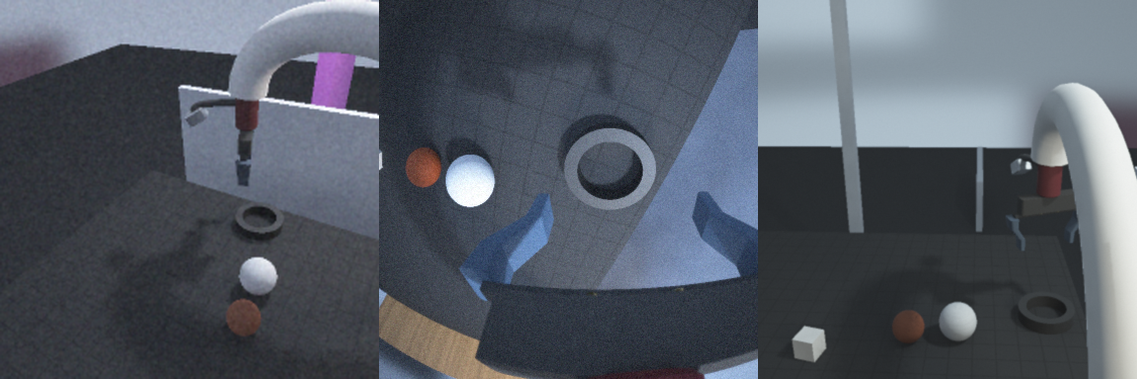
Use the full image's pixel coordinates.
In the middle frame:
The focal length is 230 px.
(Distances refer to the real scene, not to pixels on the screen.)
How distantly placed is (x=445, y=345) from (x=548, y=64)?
1.091 meters

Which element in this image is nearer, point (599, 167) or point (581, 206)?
point (599, 167)

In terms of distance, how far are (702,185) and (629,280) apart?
0.424m

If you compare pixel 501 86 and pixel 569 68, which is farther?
pixel 501 86

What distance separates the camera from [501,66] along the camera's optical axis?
9.04 inches

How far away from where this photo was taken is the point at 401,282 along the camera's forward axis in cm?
62.8

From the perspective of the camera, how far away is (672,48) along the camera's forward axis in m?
0.188

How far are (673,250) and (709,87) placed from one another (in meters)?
0.417

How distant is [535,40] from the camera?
210 millimetres

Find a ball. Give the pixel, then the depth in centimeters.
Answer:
[470, 180], 25.1 centimeters

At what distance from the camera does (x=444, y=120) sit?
277 mm

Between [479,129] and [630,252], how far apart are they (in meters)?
0.688

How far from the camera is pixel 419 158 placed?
0.871 feet

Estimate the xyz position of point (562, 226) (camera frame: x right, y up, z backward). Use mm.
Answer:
(-10, -57, -343)

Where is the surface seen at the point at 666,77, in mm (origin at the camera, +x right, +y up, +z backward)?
(101, 123, -207)

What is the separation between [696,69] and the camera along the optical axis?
194 millimetres

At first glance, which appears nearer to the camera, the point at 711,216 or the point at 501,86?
the point at 711,216

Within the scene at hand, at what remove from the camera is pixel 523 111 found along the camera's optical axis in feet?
0.840
